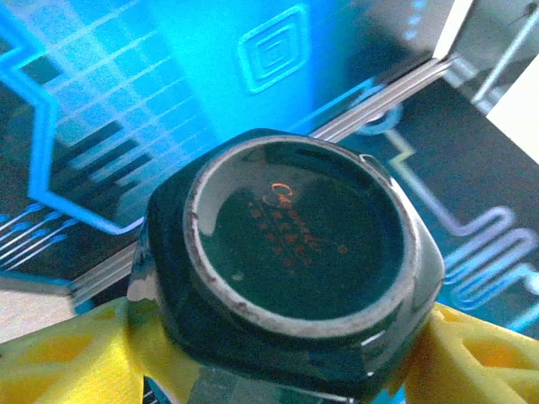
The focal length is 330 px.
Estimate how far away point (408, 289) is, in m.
0.069
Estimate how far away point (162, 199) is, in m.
0.081
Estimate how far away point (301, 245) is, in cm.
8.1
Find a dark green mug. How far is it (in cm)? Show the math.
Location: (289, 264)
Edge pixels: (144, 222), (435, 297)
Span in pixels = sqrt((435 - 144)**2 + (297 - 222)**2) = 301 px
Physical span ~ 6.9 cm
Distance from the camera = focal length * physical span / span in pixels = 330 * 6.9 / 301 = 7.6 cm
